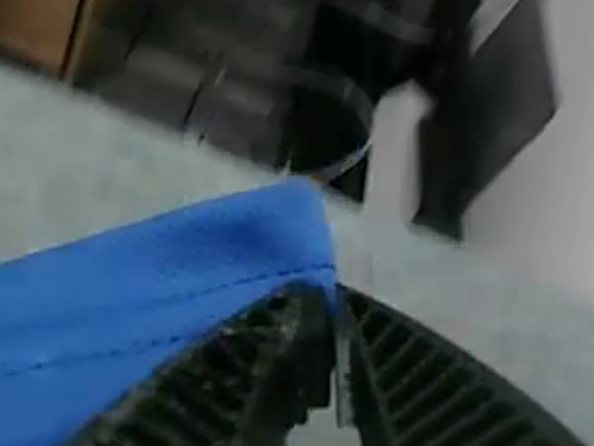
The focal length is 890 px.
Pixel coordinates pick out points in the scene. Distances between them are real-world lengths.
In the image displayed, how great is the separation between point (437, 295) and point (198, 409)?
0.324 m

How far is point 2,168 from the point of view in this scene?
39.3 cm

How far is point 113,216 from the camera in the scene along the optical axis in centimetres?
39.1

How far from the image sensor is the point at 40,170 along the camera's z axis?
39.5 centimetres

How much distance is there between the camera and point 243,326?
0.124 m

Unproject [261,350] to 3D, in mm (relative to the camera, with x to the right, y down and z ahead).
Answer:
(-4, 16, 120)

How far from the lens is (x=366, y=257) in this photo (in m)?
0.424

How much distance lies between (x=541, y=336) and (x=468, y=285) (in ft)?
0.138

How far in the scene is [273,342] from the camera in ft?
0.398

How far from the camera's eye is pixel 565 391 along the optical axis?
0.411m

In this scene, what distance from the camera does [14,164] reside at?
1.295 ft

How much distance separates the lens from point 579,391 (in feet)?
1.355

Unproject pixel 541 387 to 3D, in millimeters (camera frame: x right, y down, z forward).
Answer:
(112, 76, 410)

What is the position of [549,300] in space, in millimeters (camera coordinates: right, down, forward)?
(124, 39, 434)
